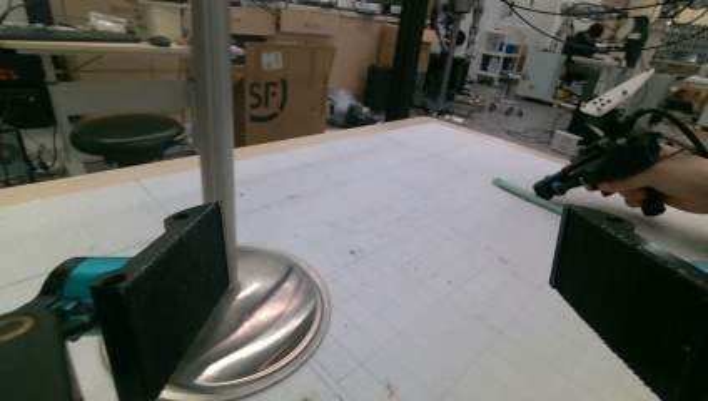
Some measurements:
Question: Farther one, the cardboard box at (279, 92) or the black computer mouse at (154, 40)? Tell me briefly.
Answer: I think the cardboard box.

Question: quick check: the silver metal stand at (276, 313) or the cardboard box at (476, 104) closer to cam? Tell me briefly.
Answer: The silver metal stand is the nearer one.

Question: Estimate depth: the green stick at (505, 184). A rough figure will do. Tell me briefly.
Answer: 52 centimeters, roughly.

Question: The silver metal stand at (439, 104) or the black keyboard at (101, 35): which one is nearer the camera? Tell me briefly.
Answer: That's the black keyboard.

